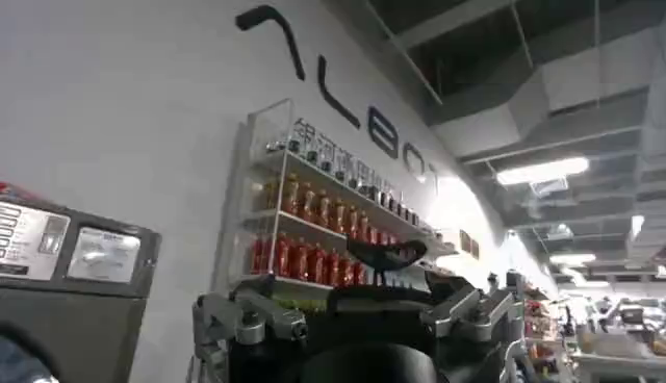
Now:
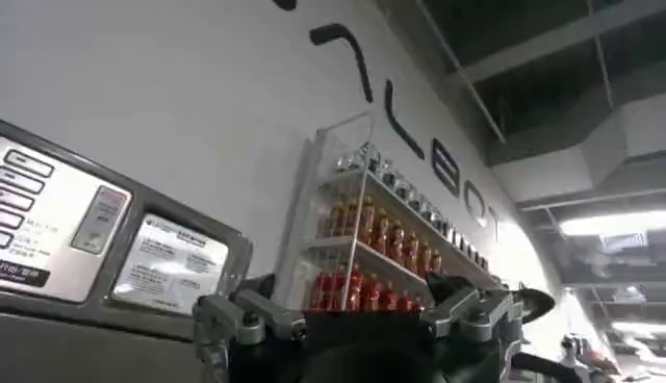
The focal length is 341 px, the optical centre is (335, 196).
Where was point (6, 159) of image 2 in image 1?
out of view
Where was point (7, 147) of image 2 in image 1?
out of view
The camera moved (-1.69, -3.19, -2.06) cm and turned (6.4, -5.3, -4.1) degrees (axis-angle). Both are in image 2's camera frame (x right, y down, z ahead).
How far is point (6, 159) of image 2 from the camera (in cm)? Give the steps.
Match in image 1: out of view, so can't triangulate
Depth by eye ≈ 24.8 cm
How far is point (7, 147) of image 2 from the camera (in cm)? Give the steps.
Match in image 1: out of view, so can't triangulate
Depth by eye ≈ 25.0 cm
